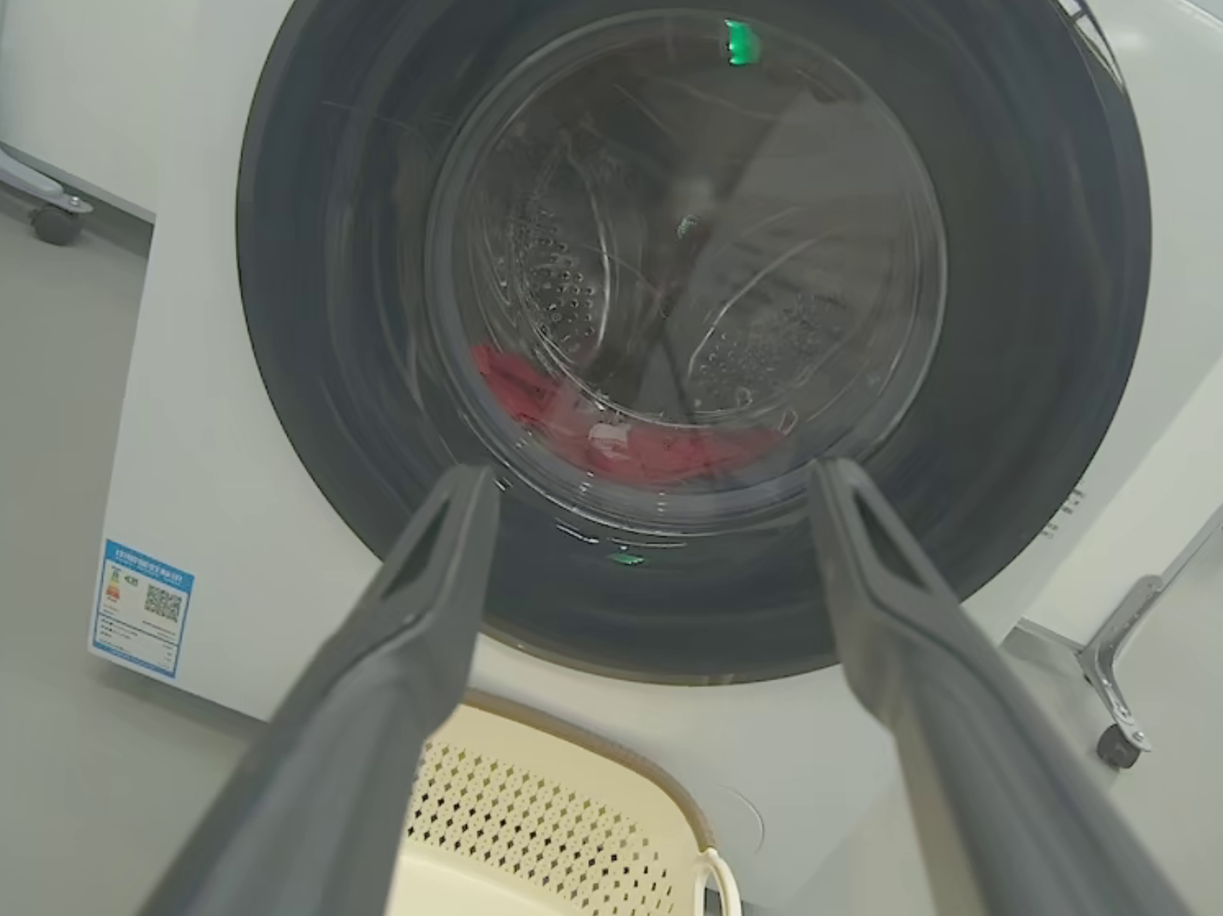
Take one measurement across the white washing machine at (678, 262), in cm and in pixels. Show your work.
Physical size ~ 58.6 cm
Endpoints: (167, 161), (1206, 368)
Size in the image = sqrt((1206 - 167)**2 + (368 - 161)**2) = 1059 px
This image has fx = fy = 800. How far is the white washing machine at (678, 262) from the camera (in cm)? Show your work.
Distance = focal length * physical size / size in the image = 800 * 58.6 / 1059 = 44.3 cm
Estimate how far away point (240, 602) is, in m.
0.54
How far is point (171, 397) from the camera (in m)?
0.49
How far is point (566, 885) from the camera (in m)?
0.57
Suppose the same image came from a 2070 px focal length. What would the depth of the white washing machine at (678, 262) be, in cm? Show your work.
Distance = focal length * physical size / size in the image = 2070 * 58.6 / 1059 = 114.5 cm
